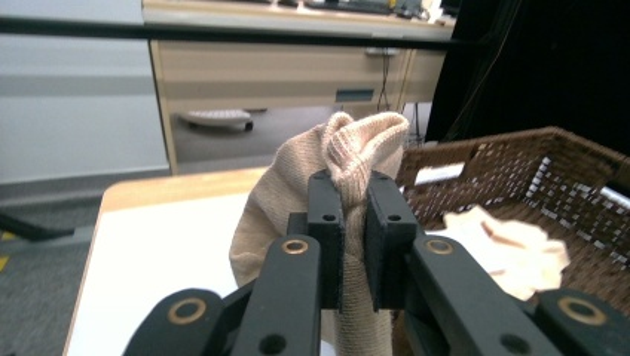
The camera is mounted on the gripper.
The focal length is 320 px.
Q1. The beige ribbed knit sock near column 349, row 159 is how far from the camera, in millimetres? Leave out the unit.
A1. 107

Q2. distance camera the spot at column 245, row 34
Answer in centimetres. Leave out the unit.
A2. 104.1

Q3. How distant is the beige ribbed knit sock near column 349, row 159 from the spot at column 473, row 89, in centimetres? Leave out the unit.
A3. 162.8

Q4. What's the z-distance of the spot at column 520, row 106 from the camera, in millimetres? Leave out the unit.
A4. 1491

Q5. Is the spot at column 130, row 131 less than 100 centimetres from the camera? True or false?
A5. False

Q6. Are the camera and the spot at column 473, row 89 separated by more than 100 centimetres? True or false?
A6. True

